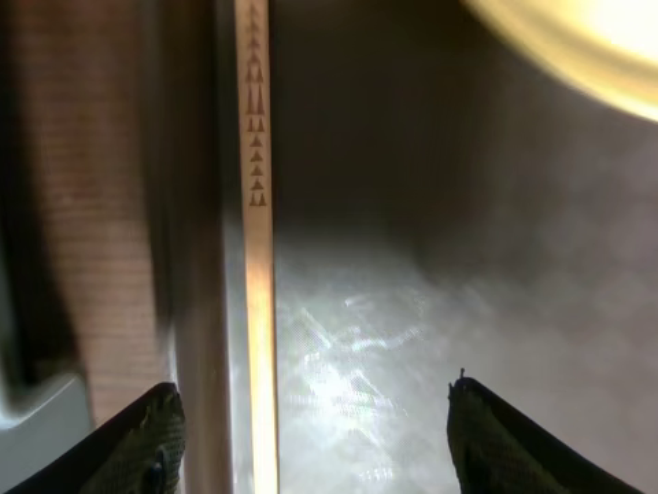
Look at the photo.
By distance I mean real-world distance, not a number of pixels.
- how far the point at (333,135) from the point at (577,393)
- 10.2 cm
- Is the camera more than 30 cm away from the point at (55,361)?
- No
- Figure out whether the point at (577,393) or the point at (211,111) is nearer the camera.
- The point at (211,111)
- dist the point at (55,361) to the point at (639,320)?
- 16.8 cm
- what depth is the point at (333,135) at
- 11.2 cm
